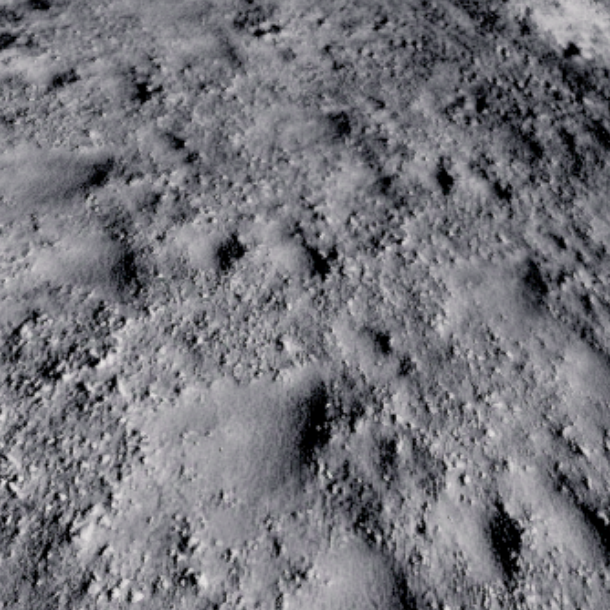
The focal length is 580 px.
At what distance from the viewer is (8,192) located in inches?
262

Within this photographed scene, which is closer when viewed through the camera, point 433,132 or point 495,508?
point 495,508

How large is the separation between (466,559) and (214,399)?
2.53 m

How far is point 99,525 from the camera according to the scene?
14.3 ft

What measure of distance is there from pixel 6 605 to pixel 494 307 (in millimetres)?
5638

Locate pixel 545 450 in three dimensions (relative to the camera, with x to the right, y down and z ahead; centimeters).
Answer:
(243, 146, 573)

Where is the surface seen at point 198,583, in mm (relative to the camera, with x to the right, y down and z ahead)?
(-719, 1921, 4219)

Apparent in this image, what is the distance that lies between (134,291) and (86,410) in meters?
1.45

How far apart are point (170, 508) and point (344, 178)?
213 inches

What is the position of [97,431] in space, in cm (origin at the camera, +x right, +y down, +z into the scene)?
(-162, 100, 488)

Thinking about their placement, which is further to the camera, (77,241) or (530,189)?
(530,189)

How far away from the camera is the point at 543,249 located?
839 cm

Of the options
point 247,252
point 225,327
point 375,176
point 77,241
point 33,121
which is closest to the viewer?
point 225,327

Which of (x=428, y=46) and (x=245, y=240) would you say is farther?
(x=428, y=46)

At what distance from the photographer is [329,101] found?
1008 centimetres

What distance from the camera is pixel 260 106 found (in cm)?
939

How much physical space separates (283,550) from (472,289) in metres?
4.18

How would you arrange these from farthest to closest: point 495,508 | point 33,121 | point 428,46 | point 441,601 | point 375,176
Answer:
point 428,46 → point 375,176 → point 33,121 → point 495,508 → point 441,601

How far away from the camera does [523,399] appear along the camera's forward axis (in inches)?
243

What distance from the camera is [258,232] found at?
7180 mm

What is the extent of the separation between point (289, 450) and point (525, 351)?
3233mm

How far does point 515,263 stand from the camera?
7961 millimetres

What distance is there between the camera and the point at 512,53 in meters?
13.8
